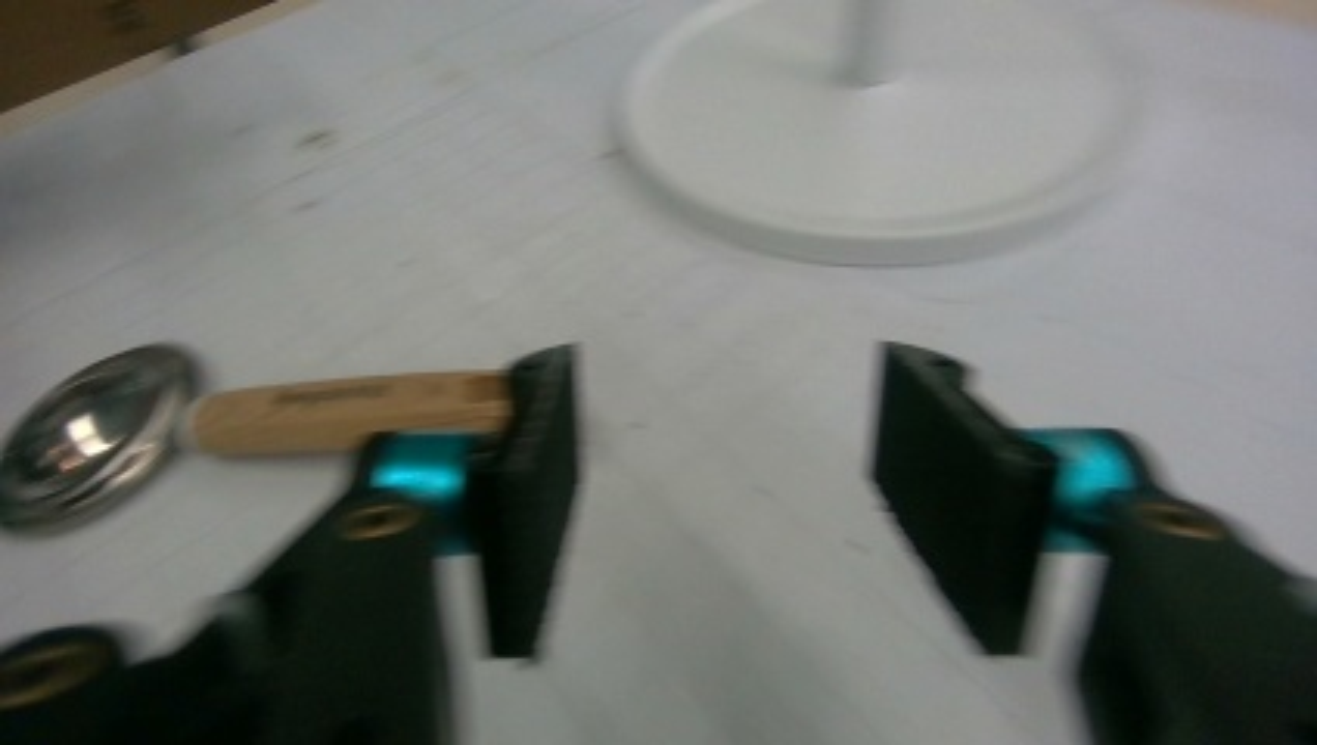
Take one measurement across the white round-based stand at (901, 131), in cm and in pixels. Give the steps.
Real span ≈ 18.0 cm
Endpoints: (622, 131), (1129, 131)
Span in the image = 1129 - 622 = 507 px
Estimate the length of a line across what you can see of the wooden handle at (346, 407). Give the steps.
Real span ≈ 2.1 cm
Endpoints: (344, 379), (350, 447)
Span in the image = sqrt((350 - 344)^2 + (447 - 379)^2) = 68 px
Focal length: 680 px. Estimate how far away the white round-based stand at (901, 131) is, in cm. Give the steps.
Distance from the camera = focal length * real span / span in the image = 680 * 18.0 / 507 = 24.1 cm
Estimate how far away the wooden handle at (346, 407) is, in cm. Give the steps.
Distance from the camera = focal length * real span / span in the image = 680 * 2.1 / 68 = 21.0 cm
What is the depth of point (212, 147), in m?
0.344
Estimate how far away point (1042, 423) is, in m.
0.175
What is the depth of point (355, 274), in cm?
26.1
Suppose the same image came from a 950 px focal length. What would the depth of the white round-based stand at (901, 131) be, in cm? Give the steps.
Distance from the camera = focal length * real span / span in the image = 950 * 18.0 / 507 = 33.7 cm
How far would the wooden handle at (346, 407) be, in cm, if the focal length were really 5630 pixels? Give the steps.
Distance from the camera = focal length * real span / span in the image = 5630 * 2.1 / 68 = 173.9 cm
